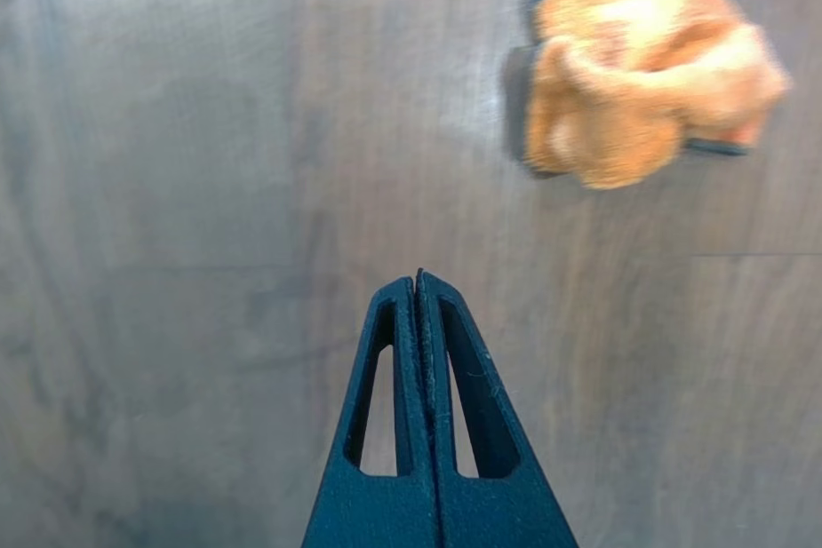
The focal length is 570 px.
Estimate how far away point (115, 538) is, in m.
0.440
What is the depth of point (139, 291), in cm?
37.3
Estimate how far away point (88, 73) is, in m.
0.329
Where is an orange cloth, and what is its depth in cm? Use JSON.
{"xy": [661, 76], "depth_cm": 25.5}
